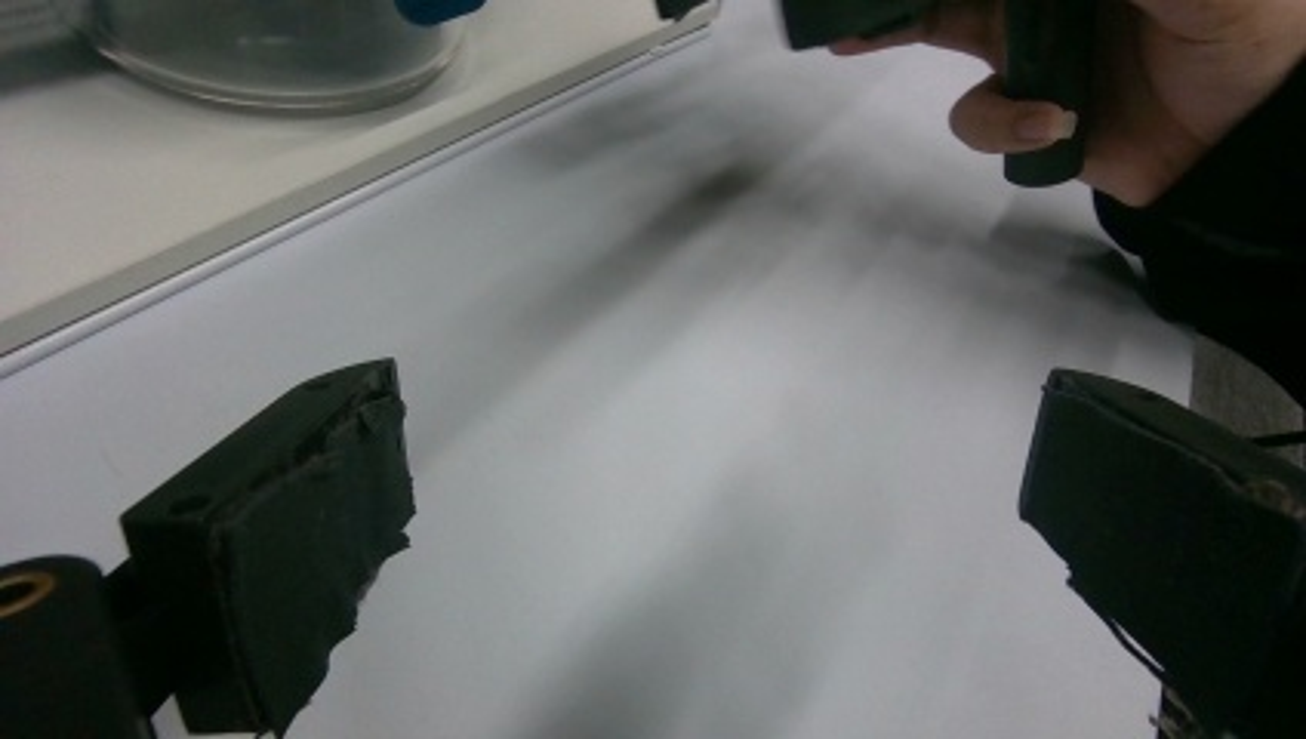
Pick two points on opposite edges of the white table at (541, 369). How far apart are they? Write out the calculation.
Actual size ≈ 38.4 cm
Endpoints: (16, 369), (1187, 369)
Size in the image = 1187 - 16 = 1171 px
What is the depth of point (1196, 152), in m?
0.211
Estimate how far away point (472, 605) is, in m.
0.150
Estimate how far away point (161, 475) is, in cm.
15.1
